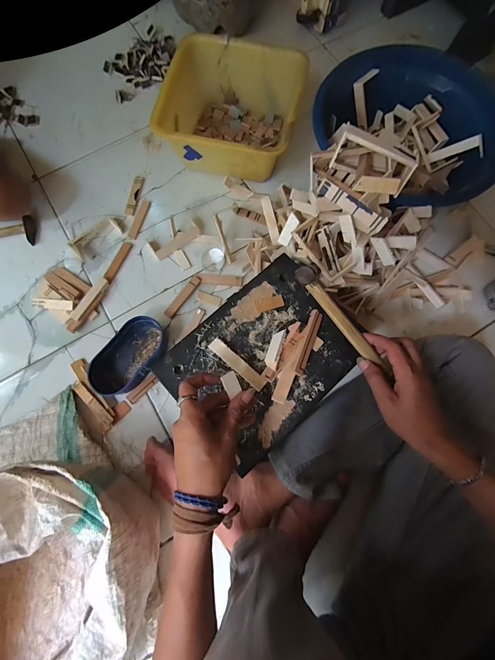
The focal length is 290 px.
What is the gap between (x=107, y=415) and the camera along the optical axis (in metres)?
0.533

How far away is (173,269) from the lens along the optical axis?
612mm

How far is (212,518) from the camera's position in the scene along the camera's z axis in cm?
29.0

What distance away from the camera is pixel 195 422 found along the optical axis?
319mm

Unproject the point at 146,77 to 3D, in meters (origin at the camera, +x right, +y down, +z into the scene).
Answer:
(-0.242, -0.605, 0.705)

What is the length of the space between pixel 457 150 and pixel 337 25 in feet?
1.587

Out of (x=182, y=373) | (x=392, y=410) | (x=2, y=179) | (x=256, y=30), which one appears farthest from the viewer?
(x=256, y=30)

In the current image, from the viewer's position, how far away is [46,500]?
401mm

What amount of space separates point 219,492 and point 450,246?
25.33 inches

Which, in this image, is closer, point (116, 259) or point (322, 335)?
point (322, 335)

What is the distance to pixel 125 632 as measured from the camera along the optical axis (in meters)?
0.373

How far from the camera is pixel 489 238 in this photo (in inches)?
24.57

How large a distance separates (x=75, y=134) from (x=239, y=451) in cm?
78.2

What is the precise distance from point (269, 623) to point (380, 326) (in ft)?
1.577

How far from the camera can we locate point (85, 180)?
2.162 feet

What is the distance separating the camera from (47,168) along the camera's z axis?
2.179 feet

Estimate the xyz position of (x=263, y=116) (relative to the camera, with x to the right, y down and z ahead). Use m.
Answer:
(0.037, -0.488, 0.673)

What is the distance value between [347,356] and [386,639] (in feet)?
1.033

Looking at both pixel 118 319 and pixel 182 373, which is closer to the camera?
pixel 182 373

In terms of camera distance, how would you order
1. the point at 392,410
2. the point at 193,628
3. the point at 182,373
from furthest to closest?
the point at 182,373 > the point at 392,410 > the point at 193,628

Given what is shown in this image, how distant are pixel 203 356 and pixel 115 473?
0.261m

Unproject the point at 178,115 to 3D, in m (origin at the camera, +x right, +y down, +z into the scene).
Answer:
(-0.142, -0.444, 0.610)

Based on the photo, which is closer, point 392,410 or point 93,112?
point 392,410
